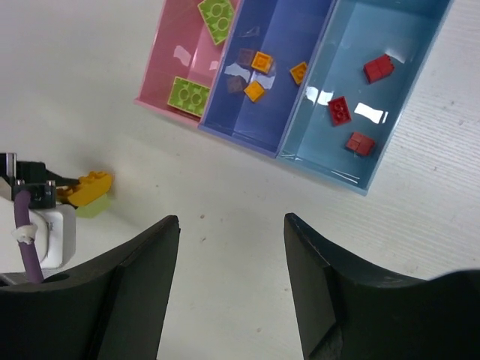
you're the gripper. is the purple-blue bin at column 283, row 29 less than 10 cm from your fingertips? No.
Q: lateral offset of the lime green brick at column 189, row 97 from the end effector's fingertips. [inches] Left 1.9 in.
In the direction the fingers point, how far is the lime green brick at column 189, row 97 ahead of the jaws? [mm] 191 mm.
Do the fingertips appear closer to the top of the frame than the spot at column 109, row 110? No.
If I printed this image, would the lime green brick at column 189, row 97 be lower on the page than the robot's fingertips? No.
